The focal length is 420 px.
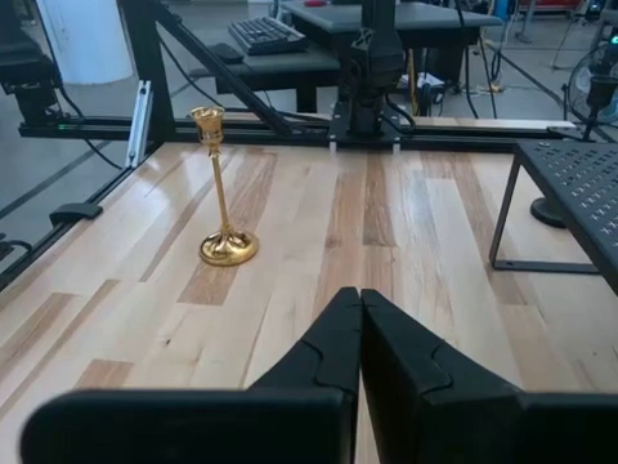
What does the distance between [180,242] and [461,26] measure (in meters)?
0.901

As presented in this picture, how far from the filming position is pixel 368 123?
692mm

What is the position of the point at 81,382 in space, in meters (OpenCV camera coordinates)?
(-0.176, 0.116, 0.326)

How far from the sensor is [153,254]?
1.519 ft

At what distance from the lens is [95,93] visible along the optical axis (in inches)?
131.85

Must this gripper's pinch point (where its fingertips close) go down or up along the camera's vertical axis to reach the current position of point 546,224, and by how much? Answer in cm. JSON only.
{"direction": "up", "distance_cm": 2.8}

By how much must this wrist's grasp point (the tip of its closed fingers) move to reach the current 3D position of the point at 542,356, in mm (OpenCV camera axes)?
(181, 84, 231)

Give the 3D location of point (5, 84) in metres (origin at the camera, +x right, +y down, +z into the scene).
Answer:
(-0.502, -0.244, 0.700)

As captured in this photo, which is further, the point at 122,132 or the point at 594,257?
the point at 122,132

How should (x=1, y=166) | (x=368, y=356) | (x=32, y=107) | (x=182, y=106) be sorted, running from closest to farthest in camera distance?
(x=368, y=356) → (x=32, y=107) → (x=182, y=106) → (x=1, y=166)

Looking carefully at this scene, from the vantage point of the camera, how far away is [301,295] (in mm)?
406

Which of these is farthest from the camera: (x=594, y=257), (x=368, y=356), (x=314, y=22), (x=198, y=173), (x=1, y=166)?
(x=1, y=166)

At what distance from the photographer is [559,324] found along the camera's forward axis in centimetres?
36.8

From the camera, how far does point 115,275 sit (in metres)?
0.436

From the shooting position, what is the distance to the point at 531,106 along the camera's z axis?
330.4cm

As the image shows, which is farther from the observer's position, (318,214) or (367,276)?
(318,214)

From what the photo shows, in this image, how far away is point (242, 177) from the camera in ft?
2.031

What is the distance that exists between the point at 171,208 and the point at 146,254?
0.335 feet

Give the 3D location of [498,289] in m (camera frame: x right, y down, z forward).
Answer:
(0.188, 0.057, 0.409)

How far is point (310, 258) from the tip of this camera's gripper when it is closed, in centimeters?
34.7

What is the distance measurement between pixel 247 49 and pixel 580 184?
0.888 meters

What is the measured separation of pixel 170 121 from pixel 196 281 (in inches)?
15.84

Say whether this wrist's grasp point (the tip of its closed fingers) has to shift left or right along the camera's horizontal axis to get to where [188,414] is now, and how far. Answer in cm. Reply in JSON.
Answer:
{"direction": "left", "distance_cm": 2.3}

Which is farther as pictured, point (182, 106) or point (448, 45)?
point (448, 45)

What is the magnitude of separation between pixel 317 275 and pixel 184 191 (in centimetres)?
25.8

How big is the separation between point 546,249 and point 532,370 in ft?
0.606

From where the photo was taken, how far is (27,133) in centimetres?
75.6
